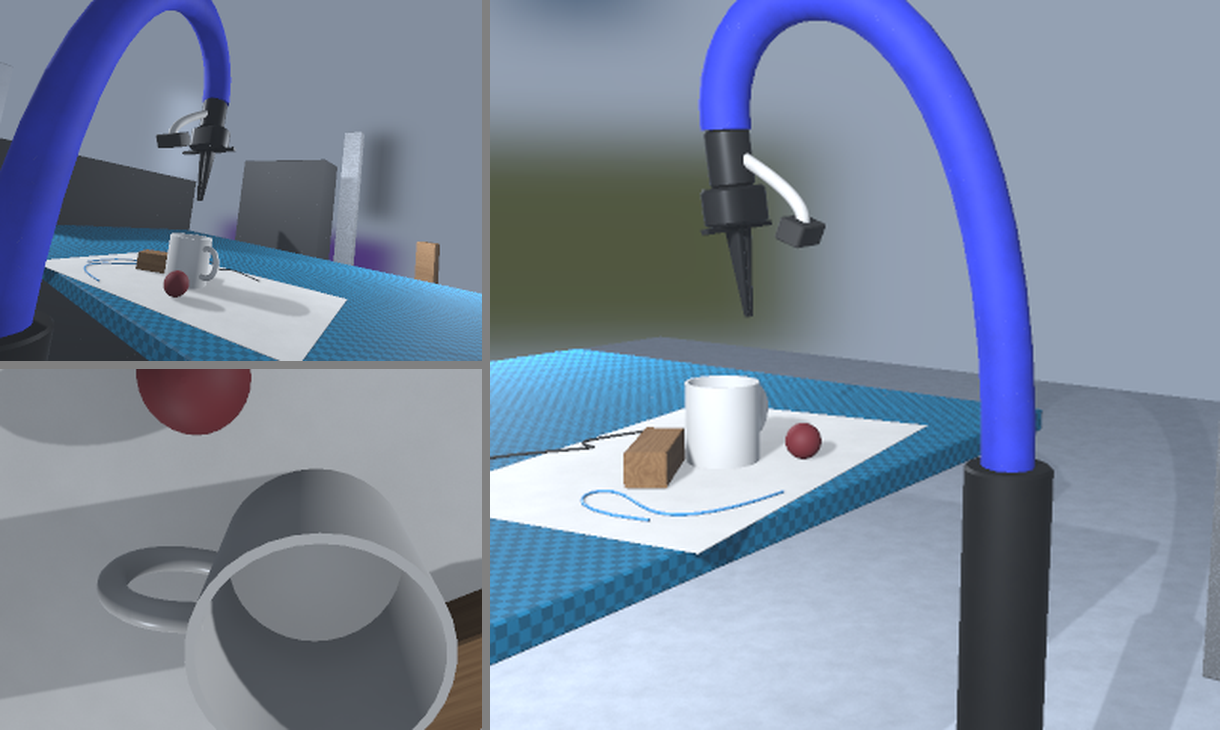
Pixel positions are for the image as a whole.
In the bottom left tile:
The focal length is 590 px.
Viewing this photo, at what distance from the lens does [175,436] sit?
23.9 cm

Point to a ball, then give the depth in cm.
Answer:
(193, 374), 19.2 cm

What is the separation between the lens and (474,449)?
22.8cm

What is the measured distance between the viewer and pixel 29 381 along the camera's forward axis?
238mm

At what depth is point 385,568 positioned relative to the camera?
24.3cm

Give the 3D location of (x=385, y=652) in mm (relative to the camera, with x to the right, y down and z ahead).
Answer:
(56, 40, 222)

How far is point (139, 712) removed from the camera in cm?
28.4

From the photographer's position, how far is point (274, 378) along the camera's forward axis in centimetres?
22.7

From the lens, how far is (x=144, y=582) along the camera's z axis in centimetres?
26.1

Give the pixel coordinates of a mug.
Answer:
(304,625)

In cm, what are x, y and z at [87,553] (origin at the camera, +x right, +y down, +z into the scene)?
(-6.6, 0.2, 25.9)

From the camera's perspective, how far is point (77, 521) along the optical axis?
0.255 meters
